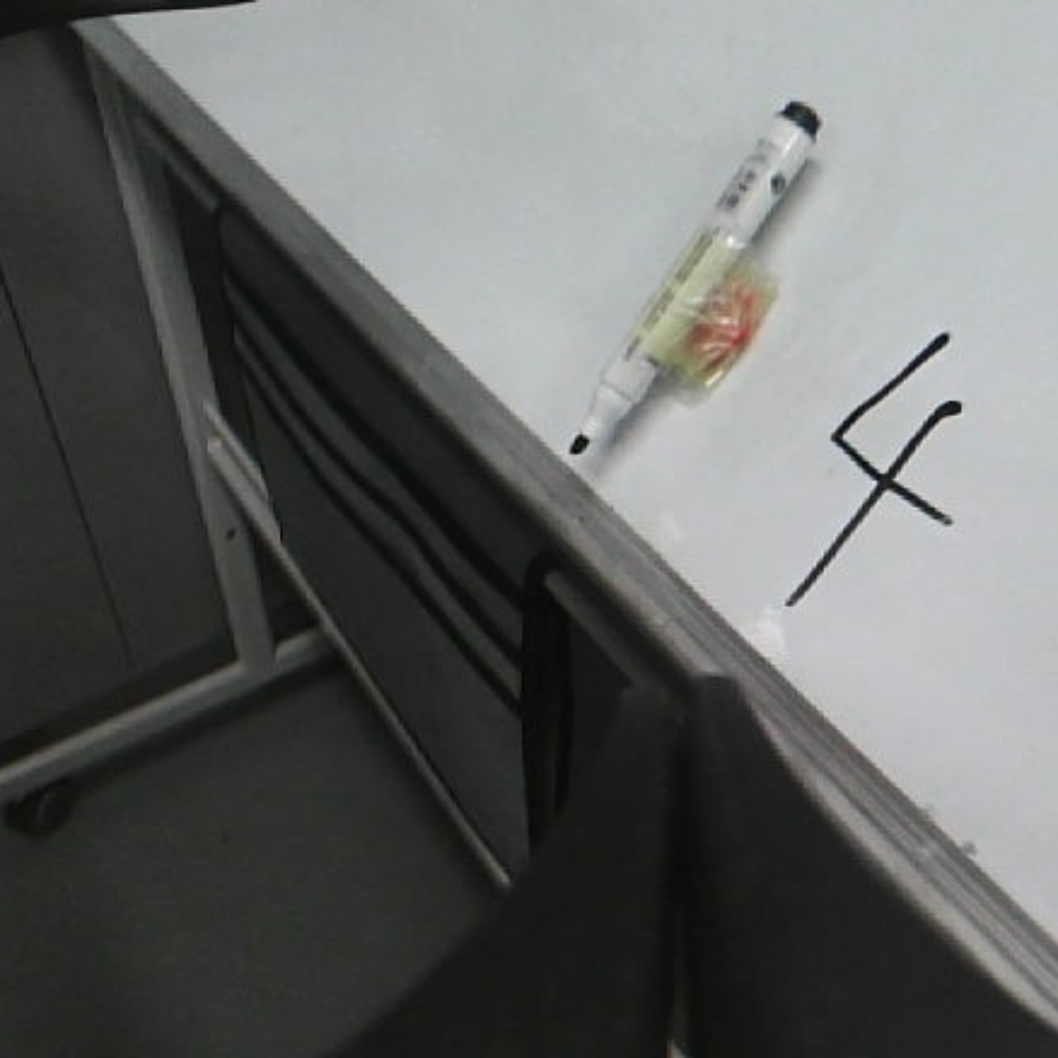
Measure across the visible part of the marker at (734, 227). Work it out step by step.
True size ≈ 12.6 cm
Edges: (593, 441), (813, 109)
Apparent size = √((813 − 593)² + (441 − 109)²) = 398 px
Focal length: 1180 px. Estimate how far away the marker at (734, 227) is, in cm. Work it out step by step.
Distance from the camera = focal length × true size ÷ apparent size = 1180 × 12.6 ÷ 398 = 37.4 cm
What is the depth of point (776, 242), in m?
0.385
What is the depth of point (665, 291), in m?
0.375
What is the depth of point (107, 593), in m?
1.190
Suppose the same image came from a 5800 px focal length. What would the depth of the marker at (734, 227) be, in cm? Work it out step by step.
Distance from the camera = focal length × true size ÷ apparent size = 5800 × 12.6 ÷ 398 = 183.6 cm
